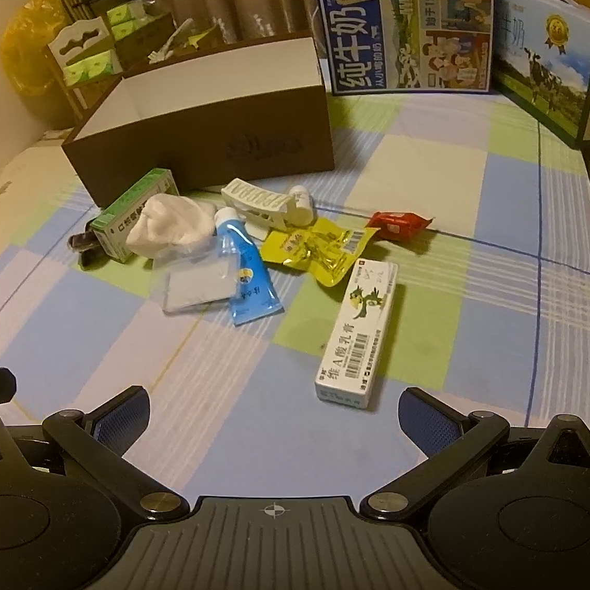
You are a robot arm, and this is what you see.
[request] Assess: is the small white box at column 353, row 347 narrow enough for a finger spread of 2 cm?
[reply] No.
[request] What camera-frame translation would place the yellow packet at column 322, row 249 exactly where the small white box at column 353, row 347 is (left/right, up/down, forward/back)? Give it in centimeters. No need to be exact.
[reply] right 1 / down 8 / back 8
